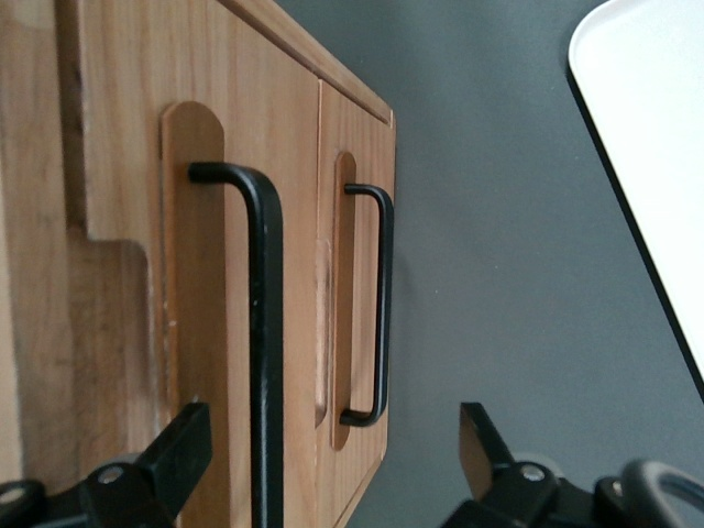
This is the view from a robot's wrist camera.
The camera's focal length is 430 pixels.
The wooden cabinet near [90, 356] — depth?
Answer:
5 in
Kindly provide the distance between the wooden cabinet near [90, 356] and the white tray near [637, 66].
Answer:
16 in
